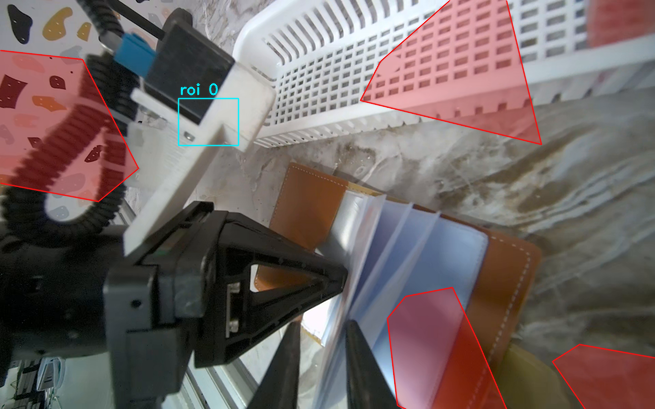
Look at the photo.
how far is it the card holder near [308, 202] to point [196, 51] 10.5 cm
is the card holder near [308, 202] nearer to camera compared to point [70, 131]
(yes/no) No
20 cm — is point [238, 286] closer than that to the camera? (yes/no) Yes
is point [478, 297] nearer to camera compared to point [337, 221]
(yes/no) Yes
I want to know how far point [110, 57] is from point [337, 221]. 13.3 cm
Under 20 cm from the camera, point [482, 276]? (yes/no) Yes
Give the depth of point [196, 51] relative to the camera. 9.1 cm
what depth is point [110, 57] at 9.4 cm
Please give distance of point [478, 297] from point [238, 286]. 11.4 cm
